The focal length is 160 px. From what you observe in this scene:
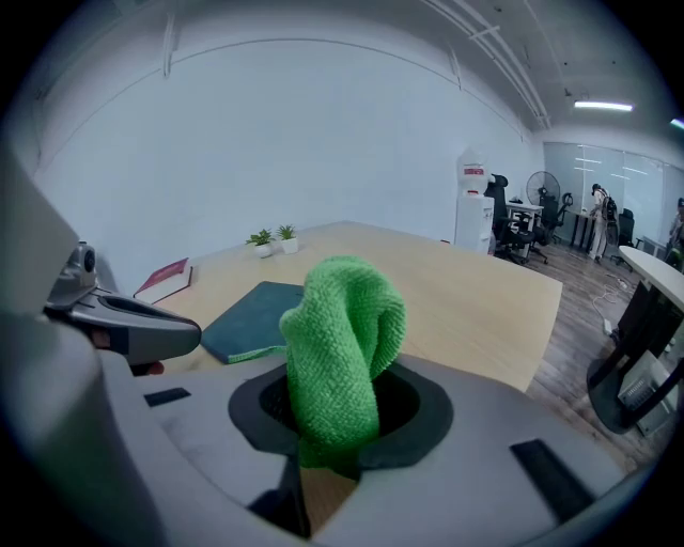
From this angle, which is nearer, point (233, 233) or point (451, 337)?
point (451, 337)

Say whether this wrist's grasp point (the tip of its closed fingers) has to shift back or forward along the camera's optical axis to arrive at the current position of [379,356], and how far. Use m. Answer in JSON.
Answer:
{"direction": "back", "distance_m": 0.037}

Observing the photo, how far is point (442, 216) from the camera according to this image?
1377mm

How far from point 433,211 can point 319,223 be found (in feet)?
3.412

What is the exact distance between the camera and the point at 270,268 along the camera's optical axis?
39.7cm

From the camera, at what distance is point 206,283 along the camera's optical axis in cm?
36.9

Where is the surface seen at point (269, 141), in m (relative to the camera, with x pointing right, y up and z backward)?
(-0.428, 0.727, -0.749)

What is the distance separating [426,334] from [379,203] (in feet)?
3.652

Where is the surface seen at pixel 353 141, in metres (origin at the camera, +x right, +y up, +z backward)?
(0.060, 0.825, -0.906)

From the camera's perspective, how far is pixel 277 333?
0.534 ft

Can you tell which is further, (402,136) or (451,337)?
(402,136)

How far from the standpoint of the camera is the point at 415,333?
160mm

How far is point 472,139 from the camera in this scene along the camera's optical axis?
3.989 feet

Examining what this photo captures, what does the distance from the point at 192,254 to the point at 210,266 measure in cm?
49.7

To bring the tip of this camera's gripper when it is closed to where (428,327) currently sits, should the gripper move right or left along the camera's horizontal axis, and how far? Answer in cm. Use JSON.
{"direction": "right", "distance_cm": 10.1}

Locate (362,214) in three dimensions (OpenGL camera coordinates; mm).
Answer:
(132, 372, -1099)

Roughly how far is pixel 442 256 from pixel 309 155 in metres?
0.942

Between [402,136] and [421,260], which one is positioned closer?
[421,260]

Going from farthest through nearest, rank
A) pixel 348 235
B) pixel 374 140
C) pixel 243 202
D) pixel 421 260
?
pixel 374 140
pixel 243 202
pixel 348 235
pixel 421 260

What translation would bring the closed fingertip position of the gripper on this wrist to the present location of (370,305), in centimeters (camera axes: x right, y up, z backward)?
(1.8, 3.7, 4.0)

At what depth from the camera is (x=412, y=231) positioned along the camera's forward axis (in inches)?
51.12

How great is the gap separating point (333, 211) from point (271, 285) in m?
0.861

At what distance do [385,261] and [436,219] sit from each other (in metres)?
1.350

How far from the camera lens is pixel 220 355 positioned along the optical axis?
5.41 inches

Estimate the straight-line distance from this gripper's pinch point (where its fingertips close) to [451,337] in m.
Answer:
0.128

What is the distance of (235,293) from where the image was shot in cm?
29.9

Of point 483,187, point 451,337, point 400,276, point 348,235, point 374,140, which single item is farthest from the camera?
point 483,187
